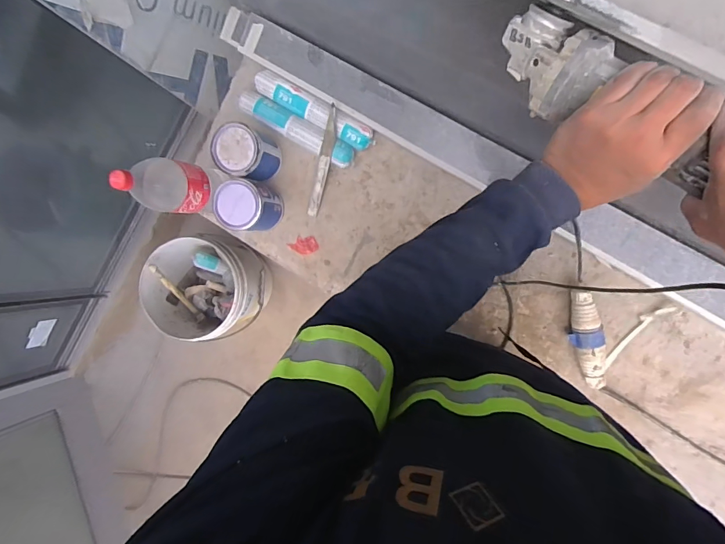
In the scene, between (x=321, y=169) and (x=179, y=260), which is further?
(x=179, y=260)

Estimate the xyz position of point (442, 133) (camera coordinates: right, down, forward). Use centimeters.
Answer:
(15.4, -26.6, 78.0)

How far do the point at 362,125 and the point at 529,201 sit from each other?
0.544 metres

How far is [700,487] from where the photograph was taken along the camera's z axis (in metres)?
0.797

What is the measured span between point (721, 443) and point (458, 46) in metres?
0.904

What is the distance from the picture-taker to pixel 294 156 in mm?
880

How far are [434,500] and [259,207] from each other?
67.7cm

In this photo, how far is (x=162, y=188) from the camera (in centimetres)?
81.2

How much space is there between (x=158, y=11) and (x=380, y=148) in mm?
558

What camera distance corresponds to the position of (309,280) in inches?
35.59

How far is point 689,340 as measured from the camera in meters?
0.782

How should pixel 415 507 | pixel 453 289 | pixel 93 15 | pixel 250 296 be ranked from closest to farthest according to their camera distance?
pixel 415 507, pixel 453 289, pixel 93 15, pixel 250 296

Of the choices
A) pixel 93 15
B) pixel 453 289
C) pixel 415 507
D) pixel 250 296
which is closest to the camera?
pixel 415 507

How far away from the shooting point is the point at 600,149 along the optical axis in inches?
12.99

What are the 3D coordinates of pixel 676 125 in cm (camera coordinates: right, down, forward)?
(23.5, -10.9, 30.4)

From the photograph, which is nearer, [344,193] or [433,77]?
[433,77]

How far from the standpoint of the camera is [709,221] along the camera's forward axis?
1.021 feet

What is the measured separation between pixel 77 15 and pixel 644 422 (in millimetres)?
1340

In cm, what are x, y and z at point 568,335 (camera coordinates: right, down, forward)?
(40.5, 12.4, 79.8)

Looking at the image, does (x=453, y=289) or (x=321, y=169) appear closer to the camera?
(x=453, y=289)

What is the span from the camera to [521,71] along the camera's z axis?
36.4 centimetres

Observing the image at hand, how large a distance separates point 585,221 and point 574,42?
1.569 ft

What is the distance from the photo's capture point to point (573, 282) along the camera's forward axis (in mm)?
797
